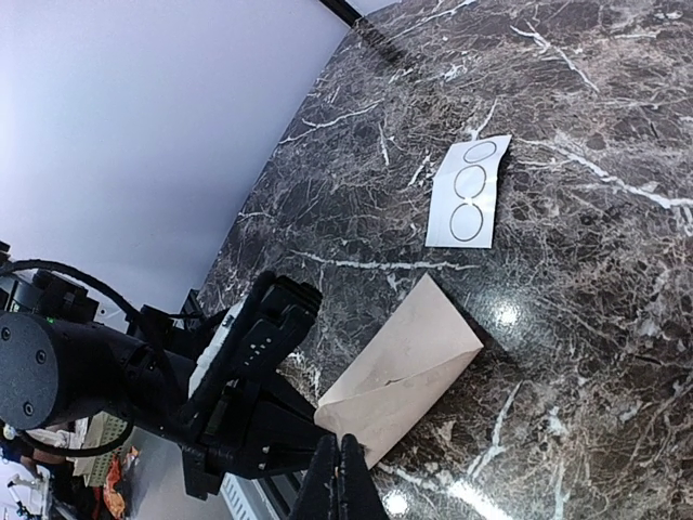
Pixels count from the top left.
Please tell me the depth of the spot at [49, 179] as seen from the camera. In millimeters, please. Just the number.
535

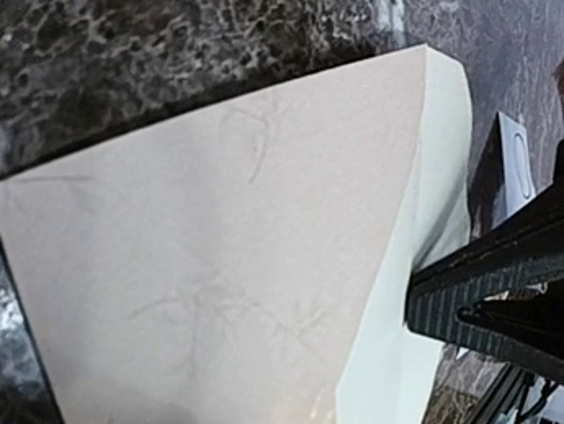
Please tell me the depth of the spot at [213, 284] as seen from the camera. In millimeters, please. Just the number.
95

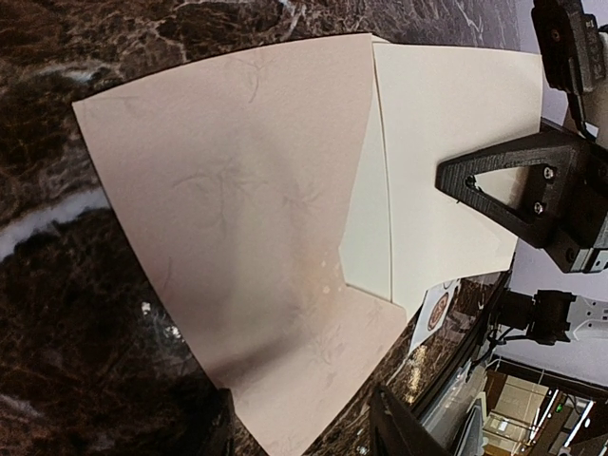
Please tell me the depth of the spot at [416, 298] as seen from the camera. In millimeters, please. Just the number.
186

